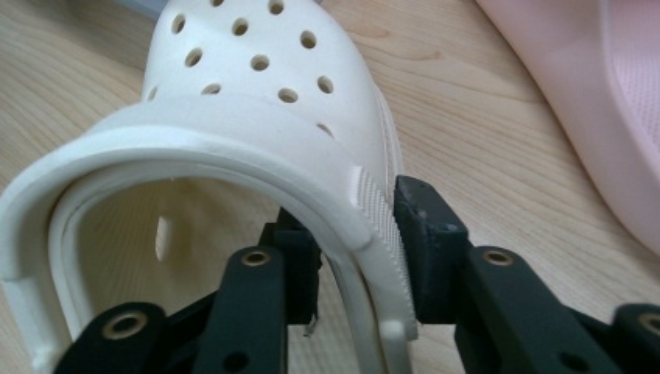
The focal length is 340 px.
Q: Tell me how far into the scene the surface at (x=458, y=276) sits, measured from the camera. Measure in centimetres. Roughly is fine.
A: 7
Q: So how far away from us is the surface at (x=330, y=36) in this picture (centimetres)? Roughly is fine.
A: 11
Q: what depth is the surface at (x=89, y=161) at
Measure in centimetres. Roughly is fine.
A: 6
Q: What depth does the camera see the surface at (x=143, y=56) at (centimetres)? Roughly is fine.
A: 22
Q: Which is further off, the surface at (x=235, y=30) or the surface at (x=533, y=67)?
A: surface at (x=533, y=67)
